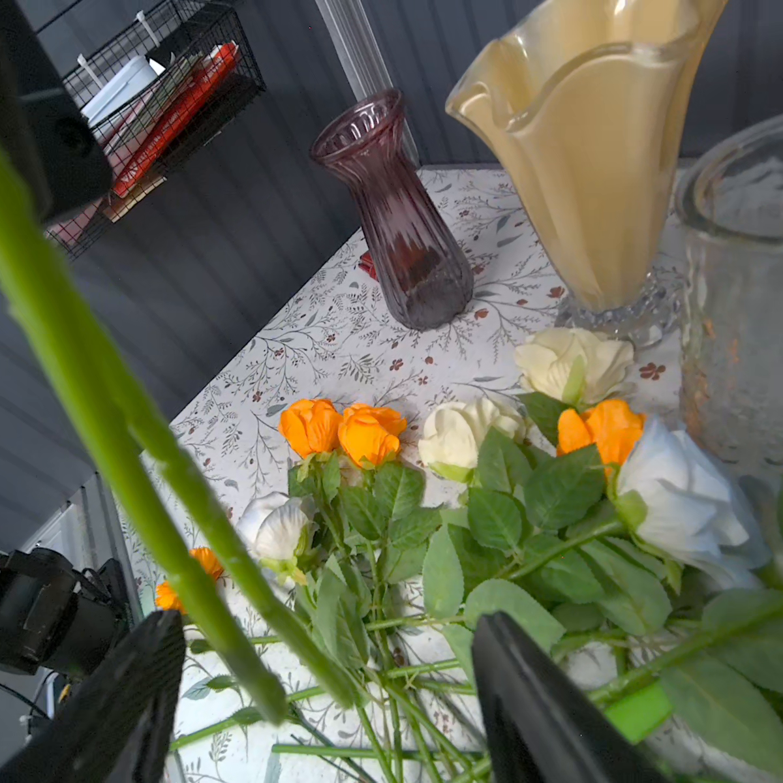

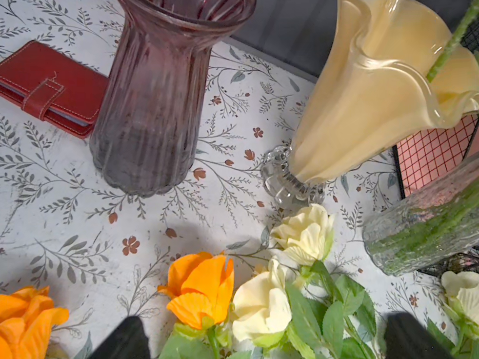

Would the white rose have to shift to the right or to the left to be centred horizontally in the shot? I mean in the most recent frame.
Left

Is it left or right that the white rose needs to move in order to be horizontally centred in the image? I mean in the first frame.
Left

